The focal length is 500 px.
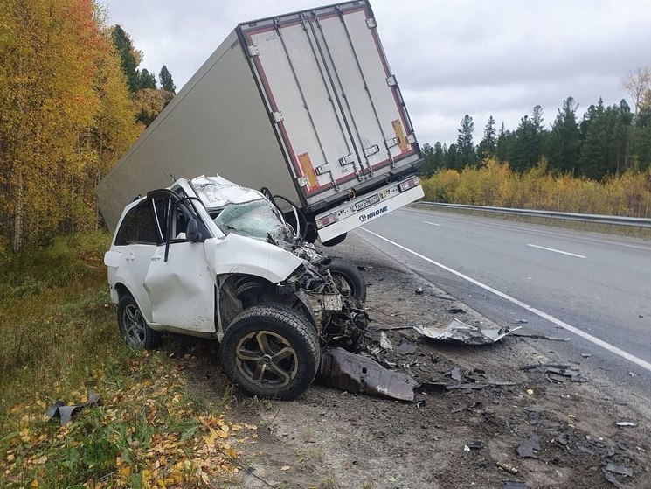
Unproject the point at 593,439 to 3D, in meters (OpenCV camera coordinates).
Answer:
(1.85, 1.34, 3.46)

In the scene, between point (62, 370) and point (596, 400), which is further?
point (62, 370)

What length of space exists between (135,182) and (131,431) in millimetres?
8396

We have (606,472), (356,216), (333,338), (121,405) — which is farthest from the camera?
(356,216)

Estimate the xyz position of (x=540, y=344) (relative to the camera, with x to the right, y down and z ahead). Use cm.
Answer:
(238, 110, 556)

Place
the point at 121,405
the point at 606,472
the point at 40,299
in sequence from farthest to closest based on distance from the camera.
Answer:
the point at 40,299 > the point at 121,405 > the point at 606,472

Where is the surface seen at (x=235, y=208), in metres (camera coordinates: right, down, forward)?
(-0.91, -0.36, 5.06)

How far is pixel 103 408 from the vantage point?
3.90 m

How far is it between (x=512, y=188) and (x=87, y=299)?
117ft

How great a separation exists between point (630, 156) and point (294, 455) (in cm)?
5936

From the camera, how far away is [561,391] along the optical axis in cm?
432

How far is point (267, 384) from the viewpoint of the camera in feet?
13.5

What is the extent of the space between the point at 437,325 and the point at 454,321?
0.29 metres

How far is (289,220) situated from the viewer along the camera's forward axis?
7.95m

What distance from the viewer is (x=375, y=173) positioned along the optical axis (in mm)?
8054

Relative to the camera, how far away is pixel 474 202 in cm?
4646

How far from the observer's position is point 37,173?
13.4 metres

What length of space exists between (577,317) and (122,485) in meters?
5.76

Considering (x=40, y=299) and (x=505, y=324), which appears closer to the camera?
(x=505, y=324)

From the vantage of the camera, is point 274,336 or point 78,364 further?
point 78,364

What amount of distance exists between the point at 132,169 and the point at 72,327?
4606 millimetres

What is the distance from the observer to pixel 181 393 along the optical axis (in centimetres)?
415

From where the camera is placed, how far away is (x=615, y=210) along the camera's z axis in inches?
1010
